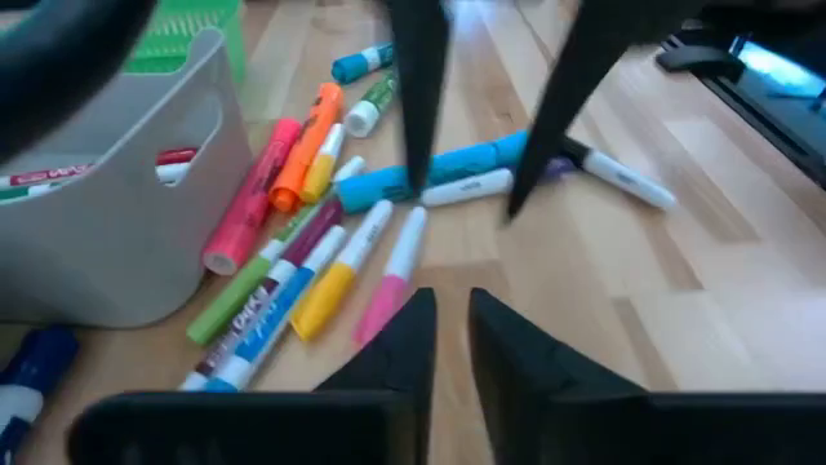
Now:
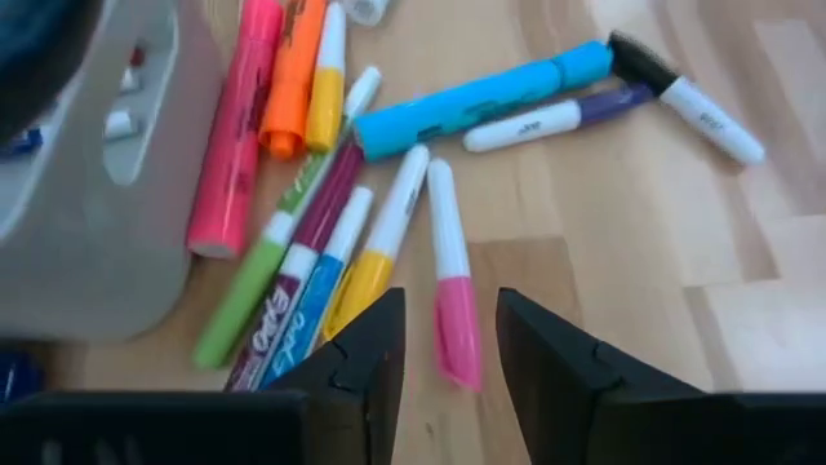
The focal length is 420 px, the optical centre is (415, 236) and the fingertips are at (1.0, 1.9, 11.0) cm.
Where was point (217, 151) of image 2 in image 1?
[236, 204]
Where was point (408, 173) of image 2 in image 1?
[373, 215]
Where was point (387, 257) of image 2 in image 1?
[350, 268]
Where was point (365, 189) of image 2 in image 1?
[340, 227]
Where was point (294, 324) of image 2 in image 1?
[267, 311]
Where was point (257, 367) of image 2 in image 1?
[232, 340]
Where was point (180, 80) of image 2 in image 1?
[217, 148]
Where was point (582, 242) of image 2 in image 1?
[517, 265]
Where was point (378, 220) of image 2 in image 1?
[347, 245]
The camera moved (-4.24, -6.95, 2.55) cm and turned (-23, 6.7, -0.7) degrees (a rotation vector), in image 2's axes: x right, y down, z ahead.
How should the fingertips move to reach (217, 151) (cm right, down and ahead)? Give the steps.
In image 1: (236, 204)
Lens distortion: small
With the camera's turn undone = (236, 204) rotated by (23, -6.7, 0.7) degrees = (147, 7)
Disparity in y = 7 - 151 = -144 px
Pixels from centre = 7 - 236 = -229 px
Depth = (focal length · move down - pixels from centre · move ahead) / disparity = (420 · (-6.95) - (-229) · 2.55) / (-144) = (-2919 - (-583.95)) / (-144) = -2335.05 / (-144) = 16.2 cm
Right of the camera = (x - centre x) · depth / focal length = (217 - 415) · 16.2 / 420 = -7.6 cm
Down from the camera = (y - centre y) · depth / focal length = (151 - 236) · 16.2 / 420 = -3.3 cm
Offset = (right, down, depth) - fingertips = (-7.6, -3.3, 16.2) - (1.0, 1.9, 11.0) = (-8.6, -5.2, 5.2) cm
Between the fingers? no
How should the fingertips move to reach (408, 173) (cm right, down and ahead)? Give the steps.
In image 1: (373, 215)
Lens distortion: small
With the camera's turn undone = (373, 215) rotated by (23, -6.7, 0.7) degrees = (316, 29)
Disparity in y = 29 - 173 = -144 px
Pixels from centre = 29 - 236 = -207 px
Depth = (focal length · move down - pixels from centre · move ahead) / disparity = (420 · (-6.95) - (-207) · 2.55) / (-144) = (-2919 - (-527.85)) / (-144) = -2391.15 / (-144) = 16.6 cm
Right of the camera = (x - centre x) · depth / focal length = (408 - 415) · 16.6 / 420 = -0.3 cm
Down from the camera = (y - centre y) · depth / focal length = (173 - 236) · 16.6 / 420 = -2.5 cm
Offset = (right, down, depth) - fingertips = (-0.3, -2.5, 16.6) - (1.0, 1.9, 11.0) = (-1.3, -4.4, 5.6) cm
Between the fingers? no
